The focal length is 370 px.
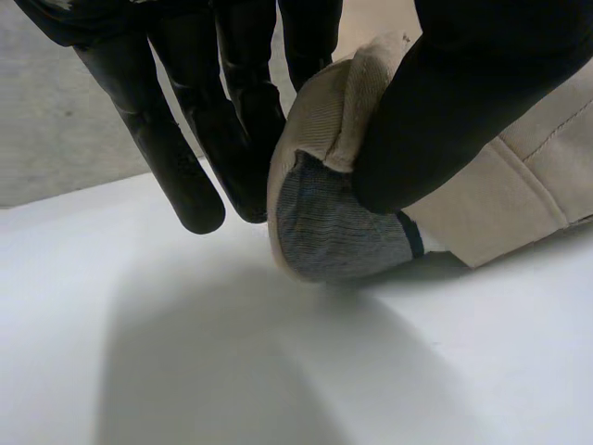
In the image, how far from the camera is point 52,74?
0.45 meters

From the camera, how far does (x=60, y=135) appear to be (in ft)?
1.54

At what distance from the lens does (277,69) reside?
56.4 centimetres

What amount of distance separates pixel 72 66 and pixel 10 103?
0.281 feet

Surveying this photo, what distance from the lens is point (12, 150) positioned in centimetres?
45.4

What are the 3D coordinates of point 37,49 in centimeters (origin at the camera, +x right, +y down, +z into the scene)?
(-31.5, -21.3, 43.7)

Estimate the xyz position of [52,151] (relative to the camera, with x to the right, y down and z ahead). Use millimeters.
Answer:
(-321, -97, 472)

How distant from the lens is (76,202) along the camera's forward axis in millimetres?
422

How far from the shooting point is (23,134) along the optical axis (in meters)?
0.45

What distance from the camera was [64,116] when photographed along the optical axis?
0.47m

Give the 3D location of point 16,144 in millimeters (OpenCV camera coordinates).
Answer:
(-354, -103, 454)

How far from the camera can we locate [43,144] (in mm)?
466

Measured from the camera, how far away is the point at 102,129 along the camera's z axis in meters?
0.49
